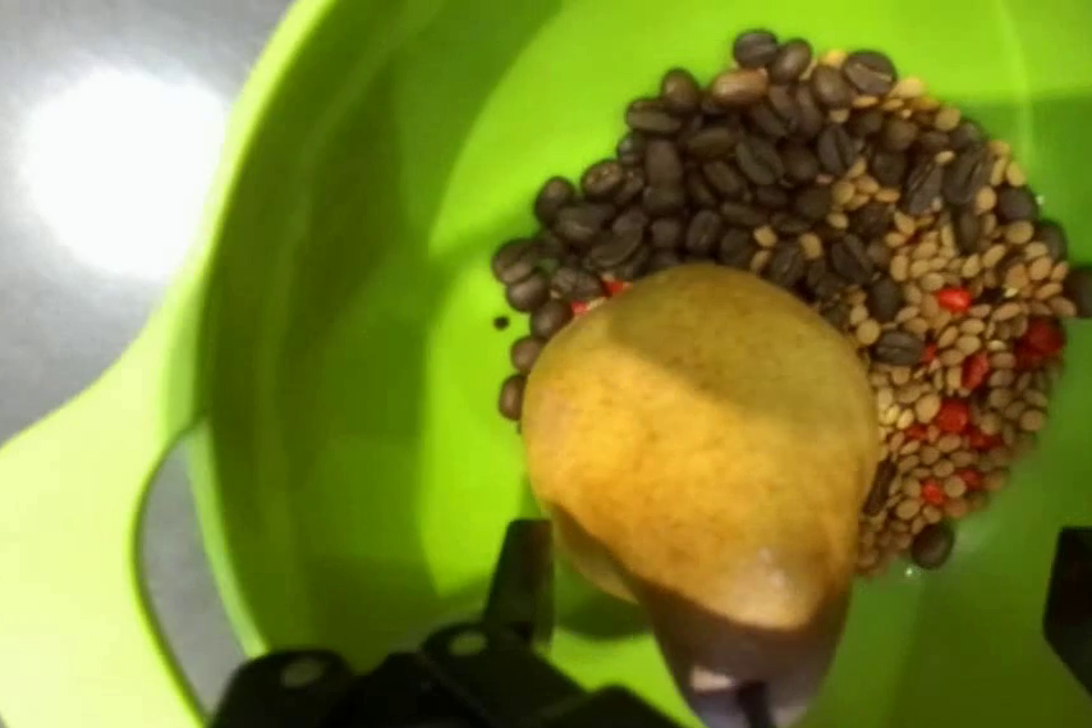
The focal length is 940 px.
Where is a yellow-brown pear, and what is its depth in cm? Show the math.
Pixel: (703, 424)
Opposite edges: (592, 309), (846, 616)
Size in pixels = √((846 − 592)² + (616 − 309)²) = 398 px
Actual size ≈ 6.9 cm
Depth = focal length × actual size ÷ size in pixels = 940 × 6.9 ÷ 398 = 16.3 cm
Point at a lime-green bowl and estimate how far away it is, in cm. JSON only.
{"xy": [325, 321], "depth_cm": 16.6}
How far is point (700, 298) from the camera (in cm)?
16.5
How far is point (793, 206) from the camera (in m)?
0.198
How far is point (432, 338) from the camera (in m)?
0.197
